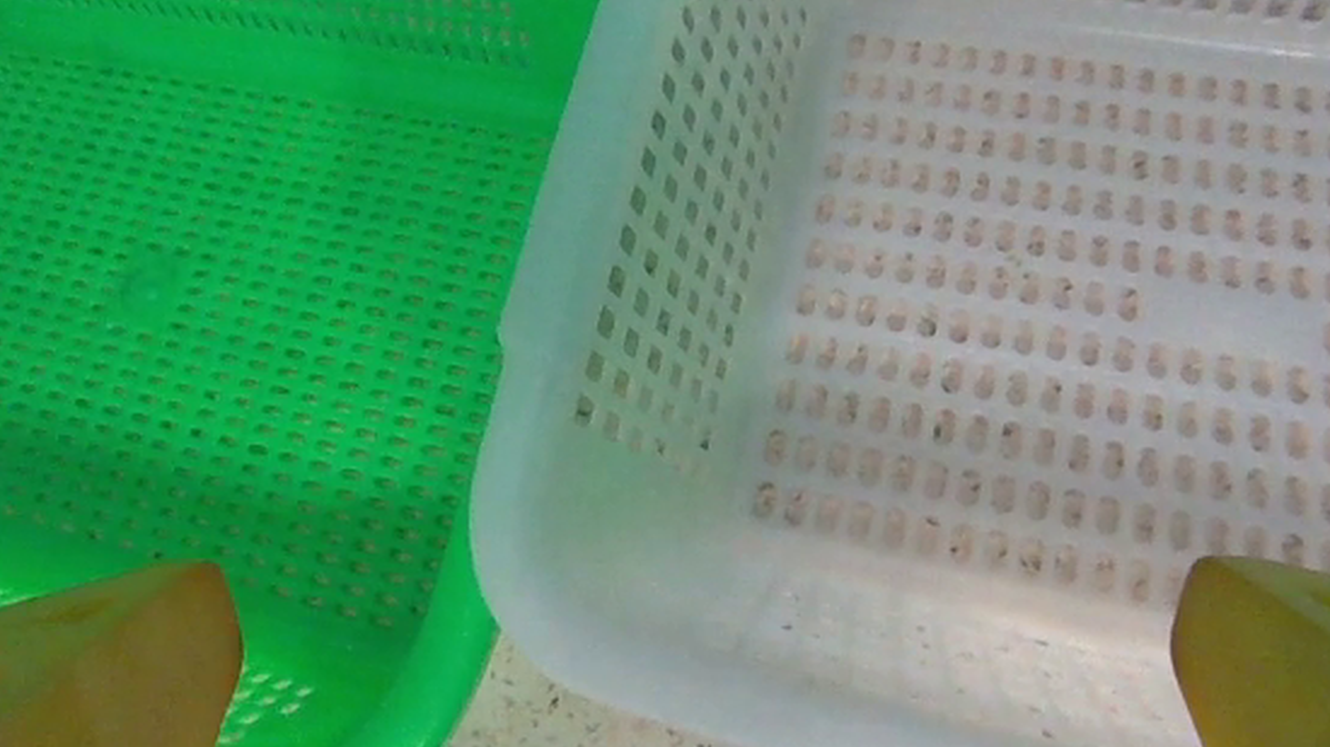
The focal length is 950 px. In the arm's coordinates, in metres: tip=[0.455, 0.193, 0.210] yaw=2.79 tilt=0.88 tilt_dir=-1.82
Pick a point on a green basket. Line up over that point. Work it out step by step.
Green basket: pixel (245, 56)
Going straight down, the gripper lands at: (768, 642)
Offset right in the picture ≈ -0.198 m
Offset up in the picture ≈ 0.215 m
Picture right, in the arm's axes = (cos(yaw), sin(yaw)) = (cos(2.79), sin(2.79)) = (-0.939, 0.344)
Picture up, in the arm's axes = (-sin(yaw), cos(yaw)) = (-0.344, -0.939)
Move = offset right * picture right + offset up * picture up = -0.198 * (-0.939, 0.344) + 0.215 * (-0.344, -0.939) = (0.112, -0.270) m
New position = tip + move = (0.455, 0.193) + (0.112, -0.270) = (0.567, -0.077) m
Length of the move = sqrt(0.112^2 + (-0.270)^2) = 0.292 m
Lined up before moving (within 0.02 m)? 0.292 >= 0.02, so no
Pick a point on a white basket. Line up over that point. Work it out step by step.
White basket: pixel (987, 271)
Going straight down, the gripper lands at: (768, 642)
Offset right in the picture ≈ 0.067 m
Offset up in the picture ≈ 0.108 m
Picture right, in the arm's axes = (cos(yaw), sin(yaw)) = (cos(2.79), sin(2.79)) = (-0.939, 0.344)
Picture up, in the arm's axes = (-sin(yaw), cos(yaw)) = (-0.344, -0.939)
Move = offset right * picture right + offset up * picture up = 0.067 * (-0.939, 0.344) + 0.108 * (-0.344, -0.939) = (-0.100, -0.078) m
New position = tip + move = (0.455, 0.193) + (-0.100, -0.078) = (0.355, 0.115) m
Length of the move = sqrt((-0.100)^2 + (-0.078)^2) = 0.127 m
Lined up before moving (within 0.02 m)? 0.127 >= 0.02, so no
